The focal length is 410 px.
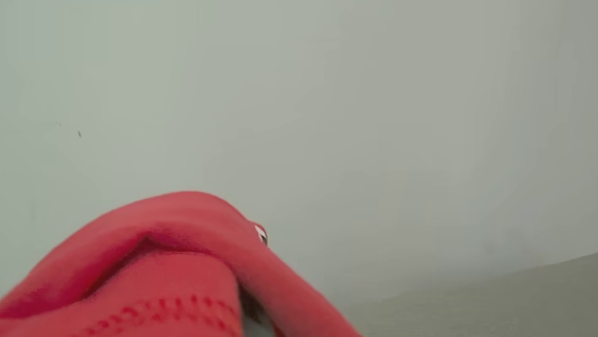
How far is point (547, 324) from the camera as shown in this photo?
0.53 metres

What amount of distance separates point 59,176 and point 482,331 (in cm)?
61.4

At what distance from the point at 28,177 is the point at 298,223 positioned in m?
0.47

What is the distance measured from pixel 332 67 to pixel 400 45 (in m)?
0.13

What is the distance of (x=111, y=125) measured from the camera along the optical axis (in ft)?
1.99

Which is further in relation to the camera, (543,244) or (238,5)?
(543,244)

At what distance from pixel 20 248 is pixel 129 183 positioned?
202 millimetres

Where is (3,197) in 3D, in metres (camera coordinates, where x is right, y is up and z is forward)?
(-0.443, -0.036, 0.550)

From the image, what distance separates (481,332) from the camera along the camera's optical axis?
0.51m

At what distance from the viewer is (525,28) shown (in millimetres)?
892

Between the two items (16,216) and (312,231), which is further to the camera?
(312,231)

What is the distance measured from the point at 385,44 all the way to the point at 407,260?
1.395 feet

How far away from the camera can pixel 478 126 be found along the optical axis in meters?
0.89

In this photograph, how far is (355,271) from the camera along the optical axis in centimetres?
84.9

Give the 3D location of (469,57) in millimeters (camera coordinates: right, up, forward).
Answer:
(300, 196, 850)

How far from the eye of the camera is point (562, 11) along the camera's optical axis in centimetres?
92.2

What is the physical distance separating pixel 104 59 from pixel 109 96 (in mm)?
52

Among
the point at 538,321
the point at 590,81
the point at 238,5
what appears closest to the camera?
the point at 538,321

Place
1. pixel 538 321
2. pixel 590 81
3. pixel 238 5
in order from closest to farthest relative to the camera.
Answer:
pixel 538 321 → pixel 238 5 → pixel 590 81

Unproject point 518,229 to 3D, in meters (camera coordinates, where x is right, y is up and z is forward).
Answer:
(0.480, -0.139, 1.003)

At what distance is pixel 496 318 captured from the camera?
538 millimetres

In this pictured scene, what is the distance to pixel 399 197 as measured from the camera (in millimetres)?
853

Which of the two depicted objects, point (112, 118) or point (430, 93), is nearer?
point (112, 118)
